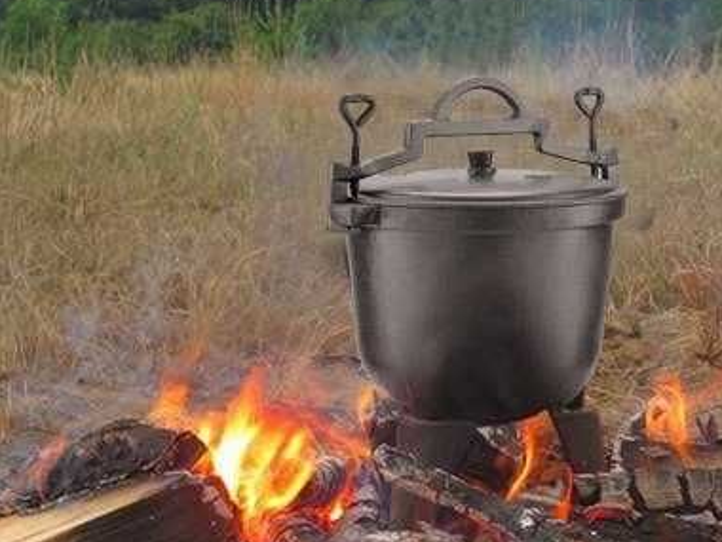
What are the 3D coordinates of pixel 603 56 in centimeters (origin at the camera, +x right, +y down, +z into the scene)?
(212, -188, 1206)

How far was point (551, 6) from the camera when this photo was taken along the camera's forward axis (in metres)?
15.1

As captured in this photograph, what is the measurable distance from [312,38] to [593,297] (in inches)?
483

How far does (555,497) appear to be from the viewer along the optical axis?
9.63 ft

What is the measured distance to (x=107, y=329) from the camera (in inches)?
199

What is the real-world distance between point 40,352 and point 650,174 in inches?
138

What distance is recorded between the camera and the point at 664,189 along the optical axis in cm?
679

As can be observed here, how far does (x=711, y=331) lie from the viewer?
469cm

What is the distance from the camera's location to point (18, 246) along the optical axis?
6.22 metres

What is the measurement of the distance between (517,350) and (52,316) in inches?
111

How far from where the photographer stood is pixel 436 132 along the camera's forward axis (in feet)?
8.96

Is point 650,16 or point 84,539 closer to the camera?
point 84,539

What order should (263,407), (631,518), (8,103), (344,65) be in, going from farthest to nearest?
1. (344,65)
2. (8,103)
3. (263,407)
4. (631,518)

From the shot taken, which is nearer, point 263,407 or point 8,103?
point 263,407

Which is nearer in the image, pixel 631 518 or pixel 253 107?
pixel 631 518

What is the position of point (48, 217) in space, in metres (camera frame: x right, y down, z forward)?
(-1.52, -0.26, 6.93)

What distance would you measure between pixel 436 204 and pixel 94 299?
2781mm

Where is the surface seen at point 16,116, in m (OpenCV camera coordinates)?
(-2.05, -0.92, 8.49)

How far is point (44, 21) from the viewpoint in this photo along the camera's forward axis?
60.6 ft

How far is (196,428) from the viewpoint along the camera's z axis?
338cm

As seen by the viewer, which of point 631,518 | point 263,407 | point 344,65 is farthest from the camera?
point 344,65

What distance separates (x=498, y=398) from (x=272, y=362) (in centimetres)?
191

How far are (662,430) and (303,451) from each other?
34.6 inches
